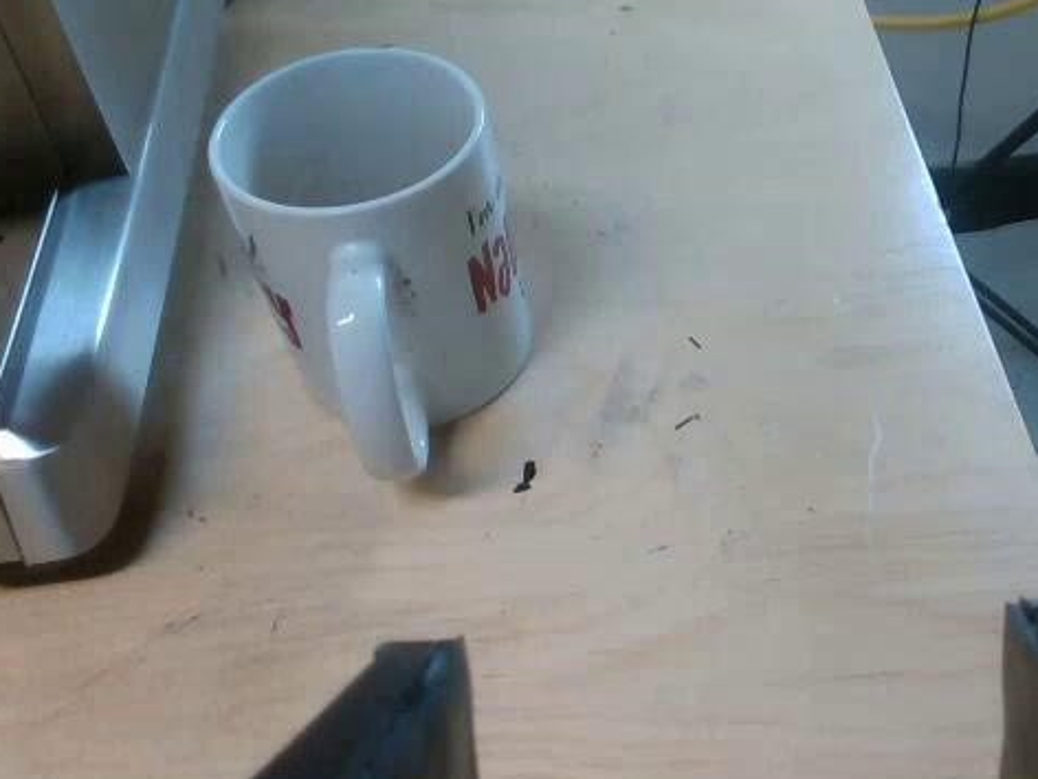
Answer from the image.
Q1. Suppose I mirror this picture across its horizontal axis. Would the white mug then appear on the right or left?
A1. Left.

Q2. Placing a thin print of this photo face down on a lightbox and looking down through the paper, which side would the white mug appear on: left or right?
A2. Right.

